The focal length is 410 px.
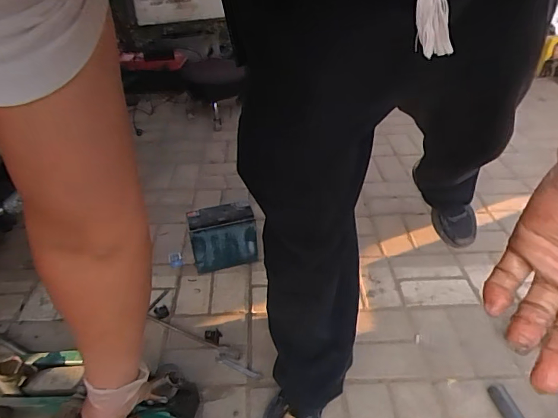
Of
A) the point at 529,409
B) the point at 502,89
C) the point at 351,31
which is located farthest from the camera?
the point at 529,409

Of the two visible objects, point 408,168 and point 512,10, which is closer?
point 512,10

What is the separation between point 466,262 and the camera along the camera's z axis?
3.723ft

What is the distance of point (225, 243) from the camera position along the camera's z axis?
1066mm

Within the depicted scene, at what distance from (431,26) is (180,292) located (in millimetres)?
832

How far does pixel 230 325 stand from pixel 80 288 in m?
0.650

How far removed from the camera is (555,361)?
0.229 m

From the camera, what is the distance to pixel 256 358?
89.5cm

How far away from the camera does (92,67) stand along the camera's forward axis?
0.837ft

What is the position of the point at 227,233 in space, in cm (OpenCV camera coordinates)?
(-13.3, 6.4, 105.4)

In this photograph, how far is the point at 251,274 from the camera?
1093 millimetres

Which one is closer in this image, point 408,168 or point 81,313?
point 81,313

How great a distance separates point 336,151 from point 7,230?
1045 mm

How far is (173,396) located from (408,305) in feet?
2.002

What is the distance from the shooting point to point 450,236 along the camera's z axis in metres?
1.065

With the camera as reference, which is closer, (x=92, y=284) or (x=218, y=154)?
(x=92, y=284)

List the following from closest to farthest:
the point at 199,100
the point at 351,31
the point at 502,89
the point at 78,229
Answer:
the point at 78,229
the point at 351,31
the point at 502,89
the point at 199,100

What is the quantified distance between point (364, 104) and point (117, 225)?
1.016 ft

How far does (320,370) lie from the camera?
0.689 metres

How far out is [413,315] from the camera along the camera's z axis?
39.25 inches

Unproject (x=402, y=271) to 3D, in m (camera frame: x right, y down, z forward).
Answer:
(0.335, 0.170, 1.115)

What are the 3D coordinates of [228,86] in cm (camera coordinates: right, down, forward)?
(-27.8, -66.0, 227.8)

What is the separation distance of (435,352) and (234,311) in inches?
18.66
